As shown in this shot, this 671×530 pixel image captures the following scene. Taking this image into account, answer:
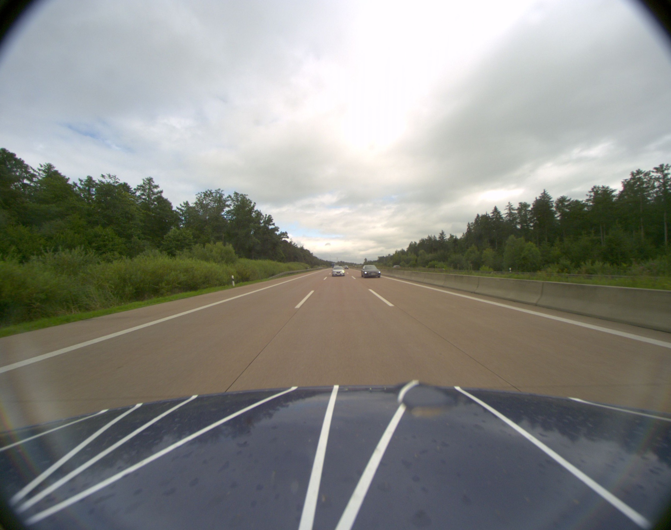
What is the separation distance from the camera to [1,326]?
30.0 ft

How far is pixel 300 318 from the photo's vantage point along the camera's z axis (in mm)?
7655

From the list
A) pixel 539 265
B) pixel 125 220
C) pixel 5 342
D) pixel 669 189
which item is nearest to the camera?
pixel 5 342

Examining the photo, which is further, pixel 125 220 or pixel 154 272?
pixel 125 220

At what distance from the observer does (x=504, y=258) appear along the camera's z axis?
61.7 meters

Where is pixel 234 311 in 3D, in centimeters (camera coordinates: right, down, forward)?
(-399, 170, 916)

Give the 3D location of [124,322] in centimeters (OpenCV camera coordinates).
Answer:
(-706, 182, 785)

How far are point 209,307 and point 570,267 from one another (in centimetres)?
5558

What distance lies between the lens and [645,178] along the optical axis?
60247 mm

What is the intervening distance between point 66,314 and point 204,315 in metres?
8.73

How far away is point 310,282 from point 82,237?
43.5 meters

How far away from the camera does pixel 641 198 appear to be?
6137 cm

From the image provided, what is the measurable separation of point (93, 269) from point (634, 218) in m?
107

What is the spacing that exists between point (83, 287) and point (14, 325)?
4.68m

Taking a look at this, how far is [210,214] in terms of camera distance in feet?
232

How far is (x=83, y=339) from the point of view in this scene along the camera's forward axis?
19.5 ft

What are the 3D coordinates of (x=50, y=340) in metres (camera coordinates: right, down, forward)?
(-7.20, 1.84, 5.93)

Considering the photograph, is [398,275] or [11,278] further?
[398,275]

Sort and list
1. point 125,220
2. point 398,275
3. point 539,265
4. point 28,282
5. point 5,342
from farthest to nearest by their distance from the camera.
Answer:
point 125,220, point 539,265, point 398,275, point 28,282, point 5,342

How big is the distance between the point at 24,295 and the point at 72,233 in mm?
39275

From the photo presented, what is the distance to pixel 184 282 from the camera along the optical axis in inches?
745

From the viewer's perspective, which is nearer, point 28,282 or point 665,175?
point 28,282

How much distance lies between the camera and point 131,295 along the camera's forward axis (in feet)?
50.0
